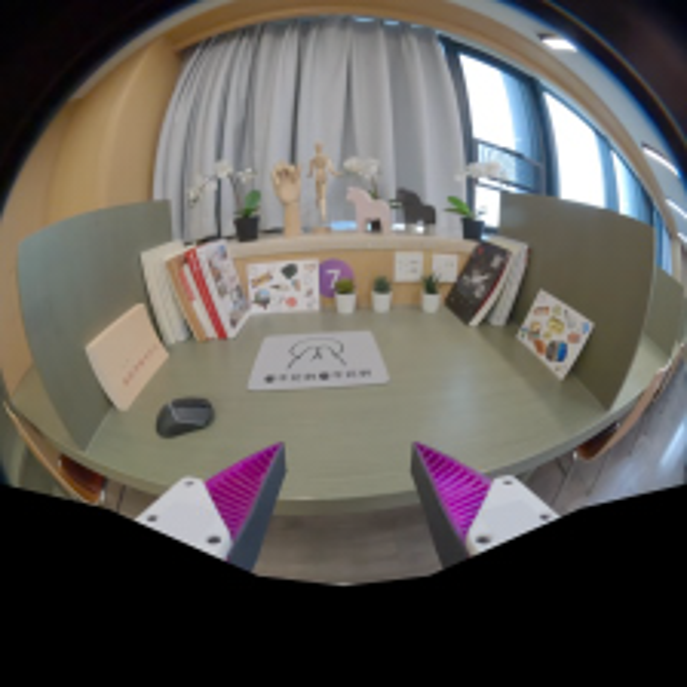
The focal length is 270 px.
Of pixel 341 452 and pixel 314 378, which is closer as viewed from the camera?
pixel 341 452

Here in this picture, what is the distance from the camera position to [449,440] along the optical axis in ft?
1.137

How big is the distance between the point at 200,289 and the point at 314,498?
52.1 cm

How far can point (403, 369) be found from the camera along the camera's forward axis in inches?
19.84

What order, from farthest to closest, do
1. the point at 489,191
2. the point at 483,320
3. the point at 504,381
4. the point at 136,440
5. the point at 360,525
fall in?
the point at 489,191 > the point at 360,525 > the point at 483,320 > the point at 504,381 > the point at 136,440

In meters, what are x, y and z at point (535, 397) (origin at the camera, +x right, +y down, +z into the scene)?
(0.359, 0.102, 0.401)

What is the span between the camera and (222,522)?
0.070 meters

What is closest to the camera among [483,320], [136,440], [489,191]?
[136,440]

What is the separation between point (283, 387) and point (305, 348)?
0.140m

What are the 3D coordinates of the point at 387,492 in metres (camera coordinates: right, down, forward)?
(0.052, 0.178, 0.281)

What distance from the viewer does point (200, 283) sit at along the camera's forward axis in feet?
1.830

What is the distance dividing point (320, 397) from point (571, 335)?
553 mm

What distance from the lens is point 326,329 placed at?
662 millimetres

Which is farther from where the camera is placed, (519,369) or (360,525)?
(360,525)

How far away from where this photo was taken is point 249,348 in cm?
59.2

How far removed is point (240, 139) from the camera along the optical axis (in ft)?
2.656

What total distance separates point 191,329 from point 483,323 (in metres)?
0.782

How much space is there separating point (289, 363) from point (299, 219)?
0.454 meters

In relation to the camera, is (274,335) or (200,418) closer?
(200,418)

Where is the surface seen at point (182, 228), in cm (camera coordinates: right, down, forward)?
(-70.6, -49.9, 93.7)

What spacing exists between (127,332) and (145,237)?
0.260m

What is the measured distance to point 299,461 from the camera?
326mm

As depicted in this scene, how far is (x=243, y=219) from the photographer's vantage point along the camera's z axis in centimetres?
69.4
